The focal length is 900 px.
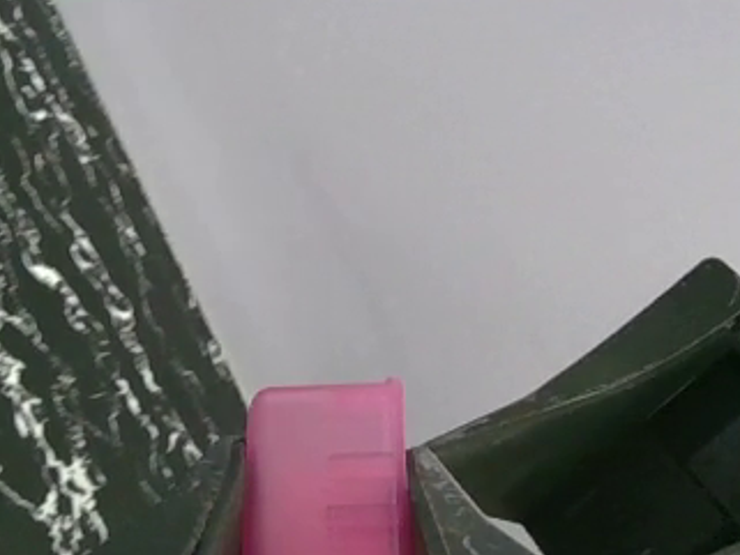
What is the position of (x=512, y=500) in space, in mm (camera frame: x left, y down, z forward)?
(-41, 64, 255)

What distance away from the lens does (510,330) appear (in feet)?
2.65

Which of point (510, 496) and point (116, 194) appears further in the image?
point (116, 194)

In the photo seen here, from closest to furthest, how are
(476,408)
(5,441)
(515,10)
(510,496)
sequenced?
(510,496) → (5,441) → (515,10) → (476,408)

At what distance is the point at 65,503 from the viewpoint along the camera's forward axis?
56.0cm

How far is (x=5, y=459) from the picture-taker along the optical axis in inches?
21.00

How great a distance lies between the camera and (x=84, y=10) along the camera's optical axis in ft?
2.77

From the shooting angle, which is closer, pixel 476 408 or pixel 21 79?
pixel 21 79

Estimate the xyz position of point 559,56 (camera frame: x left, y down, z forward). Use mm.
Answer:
(-155, -181, 760)

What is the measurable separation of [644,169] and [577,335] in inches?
5.93

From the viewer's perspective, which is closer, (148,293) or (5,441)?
(5,441)

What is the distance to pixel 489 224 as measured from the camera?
79.7 cm

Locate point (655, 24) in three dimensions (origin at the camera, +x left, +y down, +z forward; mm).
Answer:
(-226, -200, 735)

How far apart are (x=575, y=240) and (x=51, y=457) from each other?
46.0 centimetres

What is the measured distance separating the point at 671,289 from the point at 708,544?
75mm

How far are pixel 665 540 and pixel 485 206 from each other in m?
0.56

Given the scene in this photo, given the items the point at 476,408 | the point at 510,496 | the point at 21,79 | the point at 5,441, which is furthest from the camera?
the point at 476,408

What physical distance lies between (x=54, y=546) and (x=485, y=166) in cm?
46.8

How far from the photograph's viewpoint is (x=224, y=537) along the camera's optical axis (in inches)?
3.89

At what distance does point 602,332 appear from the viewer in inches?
30.90

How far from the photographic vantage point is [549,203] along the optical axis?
2.559 feet

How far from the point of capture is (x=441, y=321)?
82.4 centimetres

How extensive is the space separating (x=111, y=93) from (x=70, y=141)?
0.11m
